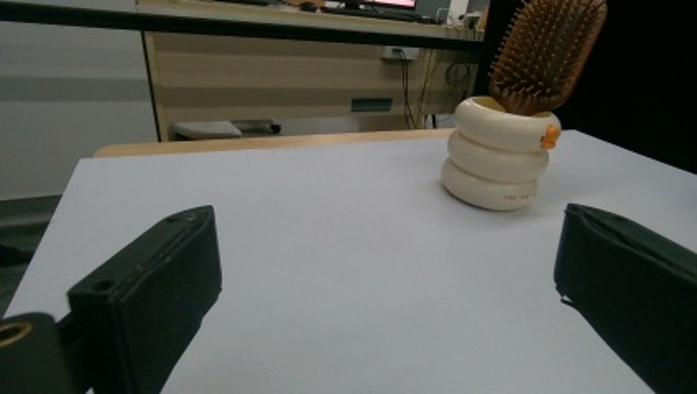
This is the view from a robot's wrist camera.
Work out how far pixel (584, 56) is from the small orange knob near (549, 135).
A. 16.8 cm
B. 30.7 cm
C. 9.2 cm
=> C. 9.2 cm
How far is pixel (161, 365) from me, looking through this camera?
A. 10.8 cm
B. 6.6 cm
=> B. 6.6 cm
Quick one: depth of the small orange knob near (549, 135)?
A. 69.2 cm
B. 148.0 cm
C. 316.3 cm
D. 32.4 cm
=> D. 32.4 cm
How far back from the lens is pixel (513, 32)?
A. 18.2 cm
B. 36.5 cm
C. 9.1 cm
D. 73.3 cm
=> B. 36.5 cm
